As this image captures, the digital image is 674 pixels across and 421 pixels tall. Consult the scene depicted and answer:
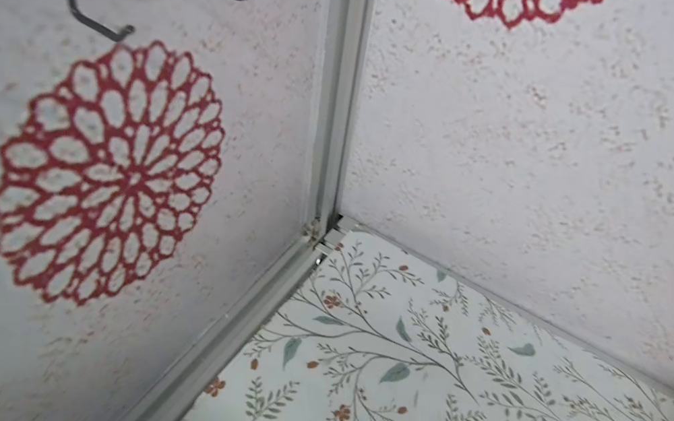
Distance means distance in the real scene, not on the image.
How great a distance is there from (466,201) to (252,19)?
28.1 cm

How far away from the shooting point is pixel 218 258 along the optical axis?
0.428 metres

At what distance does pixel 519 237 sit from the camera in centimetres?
47.4

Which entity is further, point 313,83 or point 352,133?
point 352,133

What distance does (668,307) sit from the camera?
0.418m

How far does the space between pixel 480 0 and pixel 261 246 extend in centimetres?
31.0

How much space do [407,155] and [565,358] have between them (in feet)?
0.827

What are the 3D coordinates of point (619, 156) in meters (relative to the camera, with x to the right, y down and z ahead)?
(0.247, -0.044, 0.385)

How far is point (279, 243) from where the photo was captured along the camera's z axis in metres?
0.519

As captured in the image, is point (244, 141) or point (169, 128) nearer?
point (169, 128)

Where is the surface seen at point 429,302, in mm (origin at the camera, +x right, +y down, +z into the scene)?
(96, 89, 464)

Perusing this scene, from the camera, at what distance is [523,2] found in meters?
0.372

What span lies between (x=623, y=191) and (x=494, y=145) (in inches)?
4.78

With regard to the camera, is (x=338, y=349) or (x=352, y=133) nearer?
(x=338, y=349)

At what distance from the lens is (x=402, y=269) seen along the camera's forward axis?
49.2 centimetres

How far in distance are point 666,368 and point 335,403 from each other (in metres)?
0.339

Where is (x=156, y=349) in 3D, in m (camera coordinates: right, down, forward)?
(-0.156, 0.113, 0.401)

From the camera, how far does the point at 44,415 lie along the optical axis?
1.050 ft

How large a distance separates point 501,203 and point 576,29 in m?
0.172

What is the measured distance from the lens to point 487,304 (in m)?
0.472

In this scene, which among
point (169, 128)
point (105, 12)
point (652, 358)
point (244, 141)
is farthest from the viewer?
point (652, 358)

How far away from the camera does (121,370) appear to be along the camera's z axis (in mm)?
372

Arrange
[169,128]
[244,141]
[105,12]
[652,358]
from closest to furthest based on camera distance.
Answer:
1. [105,12]
2. [169,128]
3. [244,141]
4. [652,358]
